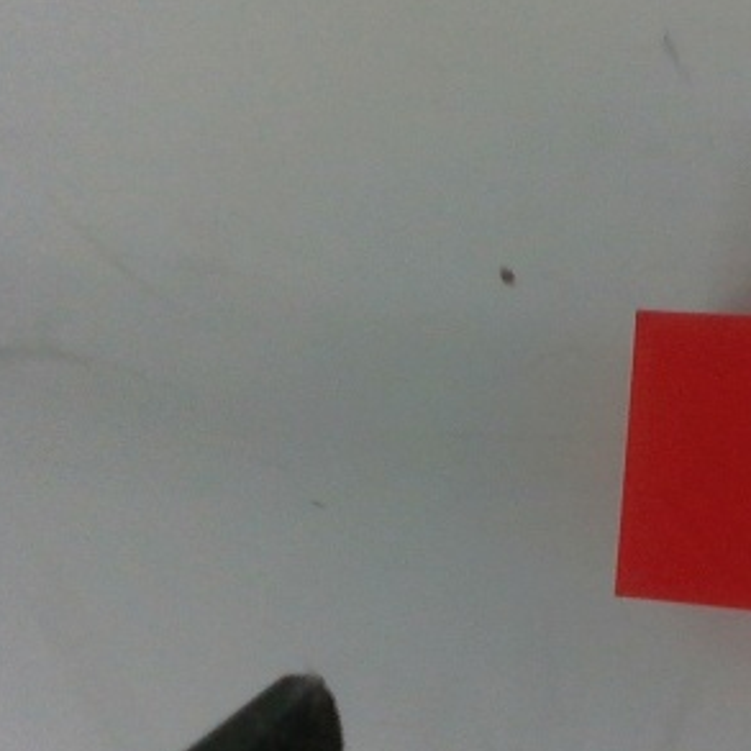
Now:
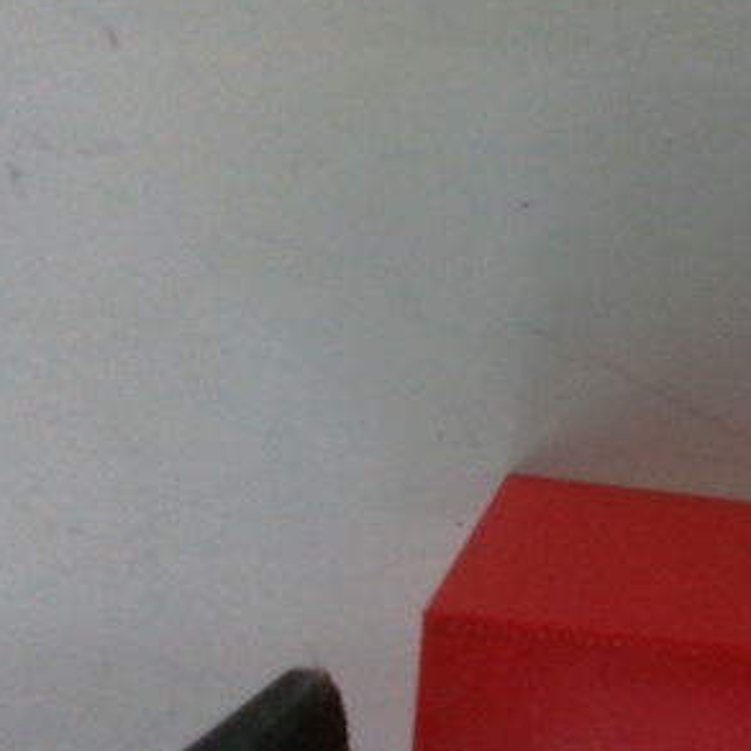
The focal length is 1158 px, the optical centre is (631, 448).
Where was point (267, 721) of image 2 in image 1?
on the gripper
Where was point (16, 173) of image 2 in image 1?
out of view
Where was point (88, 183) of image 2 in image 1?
out of view
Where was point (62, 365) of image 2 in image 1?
out of view
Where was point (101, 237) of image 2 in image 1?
out of view
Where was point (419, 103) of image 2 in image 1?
out of view
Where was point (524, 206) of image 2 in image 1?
out of view
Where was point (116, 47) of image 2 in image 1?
out of view
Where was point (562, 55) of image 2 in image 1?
out of view
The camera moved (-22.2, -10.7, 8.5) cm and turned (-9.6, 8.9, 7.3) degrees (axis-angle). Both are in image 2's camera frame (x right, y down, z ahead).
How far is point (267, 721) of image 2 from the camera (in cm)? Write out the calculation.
Match in image 1: it moves with the camera, so can't triangulate
Depth ≈ 10.1 cm
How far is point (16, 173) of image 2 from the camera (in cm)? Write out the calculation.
Match in image 1: out of view, so can't triangulate
Depth ≈ 14.4 cm
